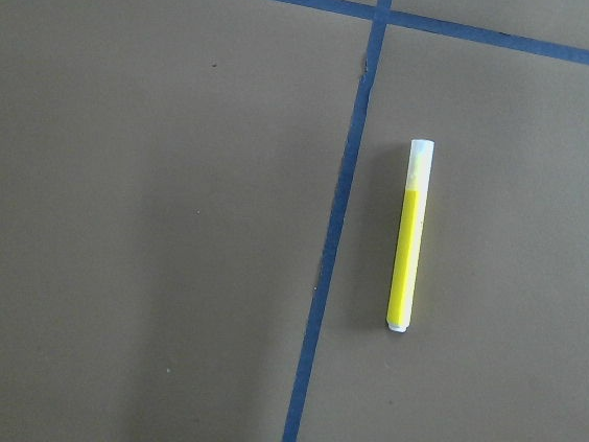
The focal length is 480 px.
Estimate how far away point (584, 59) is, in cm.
34.3
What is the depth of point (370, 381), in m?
0.34
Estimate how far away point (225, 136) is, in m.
0.34
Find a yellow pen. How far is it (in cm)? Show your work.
Pixel: (402, 287)
Edge pixels: (396, 330), (423, 140)
Size in the image = sqrt((423 - 396)^2 + (330 - 140)^2) = 192 px
Physical size: about 13.1 cm
Distance from the camera = focal length * physical size / size in the image = 480 * 13.1 / 192 = 32.8 cm
